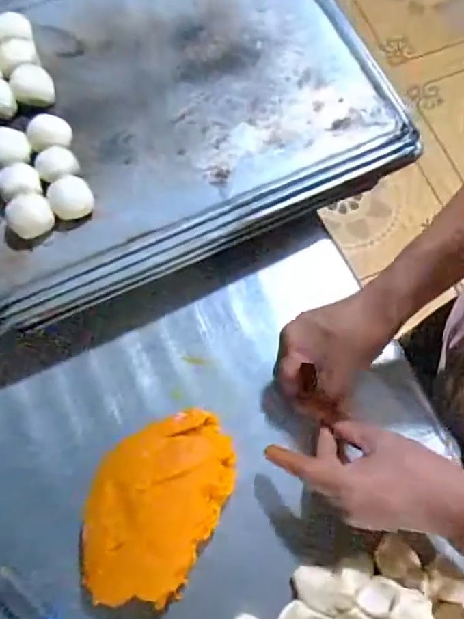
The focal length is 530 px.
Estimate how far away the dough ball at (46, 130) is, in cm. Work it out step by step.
Opposite edges: (25, 132), (72, 132)
Real span ≈ 4.6 cm
Apparent span = 72 - 25 = 47 px
Distance = focal length * real span / apparent span = 530 * 4.6 / 47 = 51.9 cm
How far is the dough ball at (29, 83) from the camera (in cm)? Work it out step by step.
Opposite edges: (9, 85), (54, 85)
Real span ≈ 4.5 cm
Apparent span = 54 - 9 = 45 px
Distance = focal length * real span / apparent span = 530 * 4.5 / 45 = 53.0 cm
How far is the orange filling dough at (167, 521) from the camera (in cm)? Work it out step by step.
Opposite edges: (198, 408), (106, 606)
Real span ≈ 19.5 cm
Apparent span = sqrt((198 - 106)^2 + (606 - 408)^2) = 218 px
Distance = focal length * real span / apparent span = 530 * 19.5 / 218 = 47.4 cm
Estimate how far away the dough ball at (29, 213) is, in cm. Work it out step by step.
Opposite edges: (4, 216), (54, 216)
Real span ≈ 4.6 cm
Apparent span = 54 - 4 = 50 px
Distance = focal length * real span / apparent span = 530 * 4.6 / 50 = 48.8 cm
